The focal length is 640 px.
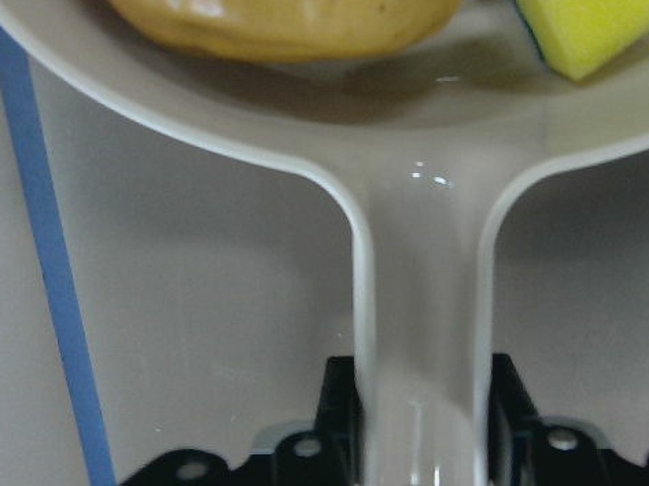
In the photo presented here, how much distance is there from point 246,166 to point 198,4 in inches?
2.95

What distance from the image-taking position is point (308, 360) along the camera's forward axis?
0.222m

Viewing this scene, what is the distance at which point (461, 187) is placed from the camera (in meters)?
0.139

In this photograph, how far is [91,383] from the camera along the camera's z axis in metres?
0.230

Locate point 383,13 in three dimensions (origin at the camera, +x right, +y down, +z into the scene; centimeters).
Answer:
(1.2, -4.6, 12.6)

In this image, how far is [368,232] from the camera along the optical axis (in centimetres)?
13.1

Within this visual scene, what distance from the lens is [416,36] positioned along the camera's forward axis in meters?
0.134

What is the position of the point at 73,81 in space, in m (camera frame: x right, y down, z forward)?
(-0.047, -0.030, 0.124)

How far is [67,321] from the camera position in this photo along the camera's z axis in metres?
0.222

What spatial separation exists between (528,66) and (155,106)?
9.8 cm

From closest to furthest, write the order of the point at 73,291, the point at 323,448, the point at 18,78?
the point at 323,448 < the point at 18,78 < the point at 73,291

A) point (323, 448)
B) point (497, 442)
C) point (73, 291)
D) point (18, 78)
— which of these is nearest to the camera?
point (323, 448)

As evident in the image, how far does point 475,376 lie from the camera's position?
0.136 metres

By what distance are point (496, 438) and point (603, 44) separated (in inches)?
3.68

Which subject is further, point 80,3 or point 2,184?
point 2,184

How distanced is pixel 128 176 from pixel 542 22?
0.129 m

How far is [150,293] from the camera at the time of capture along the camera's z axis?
0.217 meters

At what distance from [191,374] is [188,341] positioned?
1.3 centimetres

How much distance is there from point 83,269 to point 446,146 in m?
0.132

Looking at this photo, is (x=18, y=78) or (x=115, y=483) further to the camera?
(x=115, y=483)

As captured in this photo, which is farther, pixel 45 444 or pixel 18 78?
pixel 45 444

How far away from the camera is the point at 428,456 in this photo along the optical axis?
0.144m

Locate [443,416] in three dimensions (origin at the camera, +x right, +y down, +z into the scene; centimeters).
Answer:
(2.7, 3.9, 14.3)
